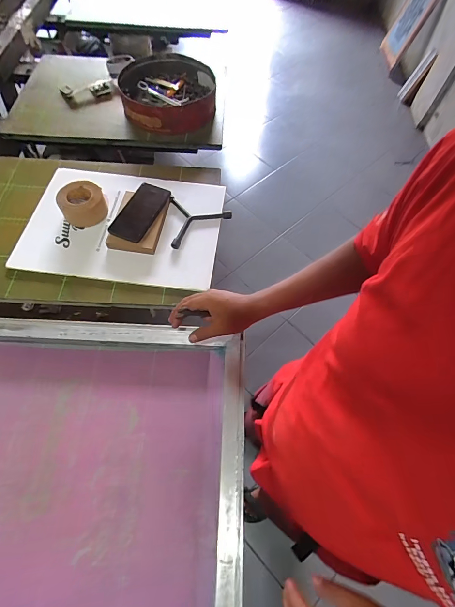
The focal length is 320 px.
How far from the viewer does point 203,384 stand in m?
0.563

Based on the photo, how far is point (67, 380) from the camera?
551 millimetres

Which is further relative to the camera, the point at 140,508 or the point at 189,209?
the point at 189,209

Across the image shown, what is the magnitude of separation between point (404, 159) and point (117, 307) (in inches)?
86.56

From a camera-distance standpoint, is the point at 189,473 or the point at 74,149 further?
the point at 74,149

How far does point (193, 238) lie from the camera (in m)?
0.702

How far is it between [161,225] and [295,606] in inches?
25.67

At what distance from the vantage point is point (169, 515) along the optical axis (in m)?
0.471

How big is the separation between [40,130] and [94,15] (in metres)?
0.965

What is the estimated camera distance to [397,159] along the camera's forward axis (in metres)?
2.099

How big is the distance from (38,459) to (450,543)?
537 mm

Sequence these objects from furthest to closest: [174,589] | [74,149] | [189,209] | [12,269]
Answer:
[74,149], [189,209], [12,269], [174,589]

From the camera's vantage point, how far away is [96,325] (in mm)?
577

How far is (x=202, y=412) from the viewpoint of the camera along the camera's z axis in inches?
21.13

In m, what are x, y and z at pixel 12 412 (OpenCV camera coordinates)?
(-0.355, 0.180, 0.529)

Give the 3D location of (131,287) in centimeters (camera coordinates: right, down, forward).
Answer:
(-19.4, -3.2, 64.8)

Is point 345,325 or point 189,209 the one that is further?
point 189,209

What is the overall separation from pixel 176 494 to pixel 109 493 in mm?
102

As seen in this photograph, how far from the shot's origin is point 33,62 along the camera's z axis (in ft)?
3.715

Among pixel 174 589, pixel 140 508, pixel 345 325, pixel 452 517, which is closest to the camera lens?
pixel 452 517

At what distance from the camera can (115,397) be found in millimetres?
541

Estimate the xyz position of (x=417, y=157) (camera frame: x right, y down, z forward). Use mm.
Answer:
(1253, -963, 2105)

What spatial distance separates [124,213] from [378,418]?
2.016ft
